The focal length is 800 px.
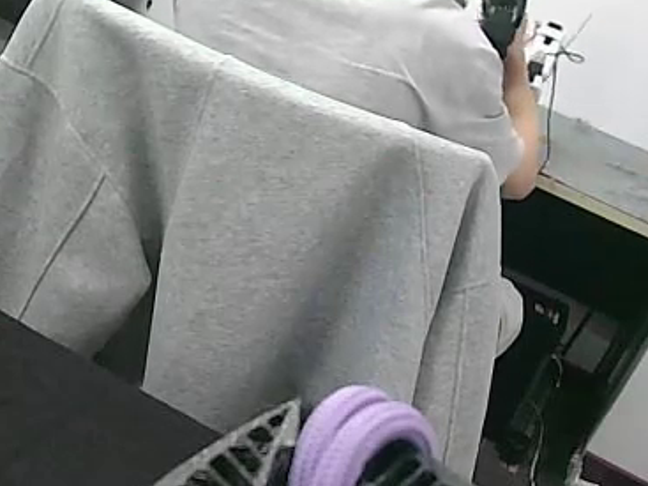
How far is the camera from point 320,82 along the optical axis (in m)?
0.906

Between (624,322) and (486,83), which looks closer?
(486,83)

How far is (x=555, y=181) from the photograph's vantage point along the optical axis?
1.678 m

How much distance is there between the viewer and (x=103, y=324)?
0.883 m

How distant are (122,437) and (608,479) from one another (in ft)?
5.559

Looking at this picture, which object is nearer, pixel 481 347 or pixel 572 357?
pixel 481 347

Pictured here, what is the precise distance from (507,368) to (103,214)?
4.499 ft

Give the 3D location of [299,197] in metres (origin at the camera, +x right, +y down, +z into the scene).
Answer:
(-0.023, -0.043, 0.759)

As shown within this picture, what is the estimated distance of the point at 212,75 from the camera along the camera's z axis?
29.87 inches

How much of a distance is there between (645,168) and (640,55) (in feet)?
0.930

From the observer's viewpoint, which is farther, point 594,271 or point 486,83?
point 594,271

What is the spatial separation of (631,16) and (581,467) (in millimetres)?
1120

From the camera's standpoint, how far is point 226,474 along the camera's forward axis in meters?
0.113

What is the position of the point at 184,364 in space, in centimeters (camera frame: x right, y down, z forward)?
(-14.5, 12.7, 83.9)

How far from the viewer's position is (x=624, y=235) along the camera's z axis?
189.1 centimetres

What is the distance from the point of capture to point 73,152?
822 millimetres

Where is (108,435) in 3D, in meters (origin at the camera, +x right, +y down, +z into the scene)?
(-0.162, 0.146, 0.610)

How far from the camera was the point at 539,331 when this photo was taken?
190.4 cm

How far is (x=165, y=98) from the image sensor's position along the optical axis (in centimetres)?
78.2

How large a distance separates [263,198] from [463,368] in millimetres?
268

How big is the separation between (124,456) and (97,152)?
34.2 centimetres
